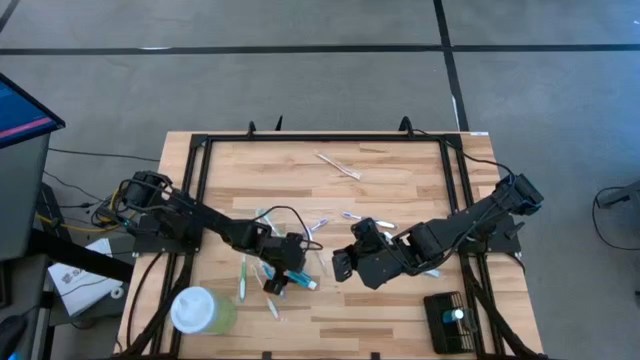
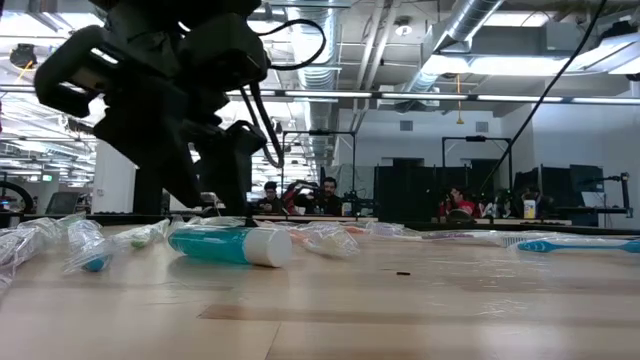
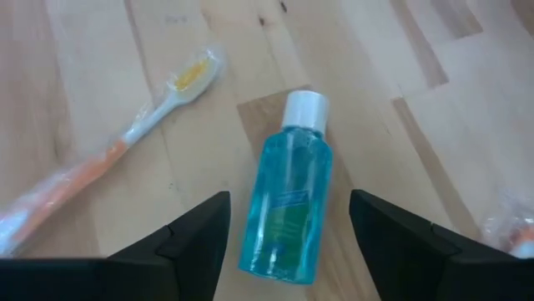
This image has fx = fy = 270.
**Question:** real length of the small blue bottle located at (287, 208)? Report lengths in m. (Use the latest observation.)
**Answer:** Best guess, 0.088 metres.

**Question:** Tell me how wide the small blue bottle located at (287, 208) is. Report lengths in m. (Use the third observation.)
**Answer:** My estimate is 0.035 metres.

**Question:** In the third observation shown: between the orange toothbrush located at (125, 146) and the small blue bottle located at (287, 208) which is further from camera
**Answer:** The orange toothbrush is further away.

